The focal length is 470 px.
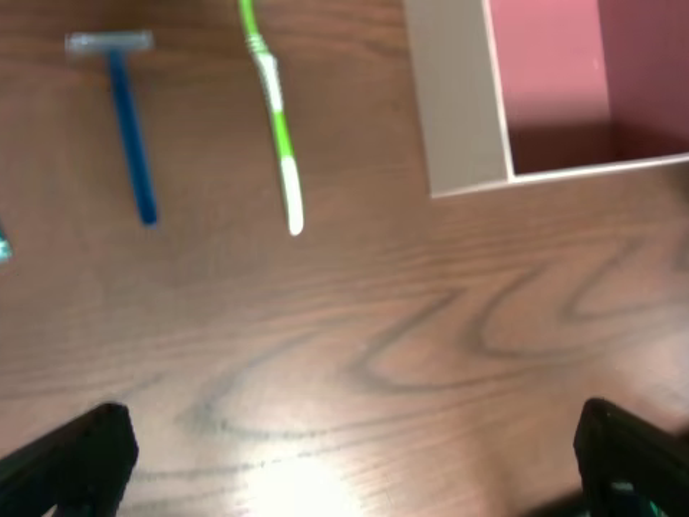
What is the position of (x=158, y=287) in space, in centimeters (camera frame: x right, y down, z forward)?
(-11.7, 1.9, 29.2)

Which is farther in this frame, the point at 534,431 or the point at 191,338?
the point at 534,431

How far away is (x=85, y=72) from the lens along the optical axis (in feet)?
0.91

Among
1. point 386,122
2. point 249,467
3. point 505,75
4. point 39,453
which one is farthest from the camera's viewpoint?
point 505,75

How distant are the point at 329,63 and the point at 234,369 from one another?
8.64 inches

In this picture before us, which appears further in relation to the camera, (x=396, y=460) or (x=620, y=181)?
(x=620, y=181)

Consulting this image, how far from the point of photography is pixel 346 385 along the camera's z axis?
334 mm

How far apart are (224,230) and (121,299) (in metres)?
0.08

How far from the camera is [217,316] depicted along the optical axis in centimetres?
30.4

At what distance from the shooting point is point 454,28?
0.28 meters

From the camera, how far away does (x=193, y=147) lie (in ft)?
0.98

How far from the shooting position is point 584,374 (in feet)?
1.33

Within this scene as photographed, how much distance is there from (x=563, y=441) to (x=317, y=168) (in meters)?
0.31

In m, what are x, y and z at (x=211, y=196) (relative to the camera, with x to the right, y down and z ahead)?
(-0.086, -0.040, 0.302)

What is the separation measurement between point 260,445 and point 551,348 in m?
0.25

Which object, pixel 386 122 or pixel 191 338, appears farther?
pixel 386 122

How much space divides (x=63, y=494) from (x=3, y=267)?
0.807 feet

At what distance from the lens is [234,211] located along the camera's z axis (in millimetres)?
307

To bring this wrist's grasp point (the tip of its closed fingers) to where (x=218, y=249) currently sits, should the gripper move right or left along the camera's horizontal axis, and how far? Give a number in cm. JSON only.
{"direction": "left", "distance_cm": 8.1}

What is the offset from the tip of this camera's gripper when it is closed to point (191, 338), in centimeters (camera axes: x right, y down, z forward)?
(-9.7, 1.7, 20.4)

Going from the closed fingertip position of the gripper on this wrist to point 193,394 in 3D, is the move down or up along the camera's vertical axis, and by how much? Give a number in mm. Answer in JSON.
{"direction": "down", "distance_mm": 54}

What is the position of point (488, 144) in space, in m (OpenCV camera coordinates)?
(0.085, -0.067, 0.275)

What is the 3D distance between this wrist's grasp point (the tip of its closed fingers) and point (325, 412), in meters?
0.25

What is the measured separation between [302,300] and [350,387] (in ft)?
0.24

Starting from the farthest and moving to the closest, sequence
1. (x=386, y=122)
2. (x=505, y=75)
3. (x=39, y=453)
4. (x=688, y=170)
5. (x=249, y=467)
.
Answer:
(x=688, y=170)
(x=505, y=75)
(x=386, y=122)
(x=249, y=467)
(x=39, y=453)

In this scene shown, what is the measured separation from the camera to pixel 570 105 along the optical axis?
392mm

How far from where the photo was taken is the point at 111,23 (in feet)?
0.92
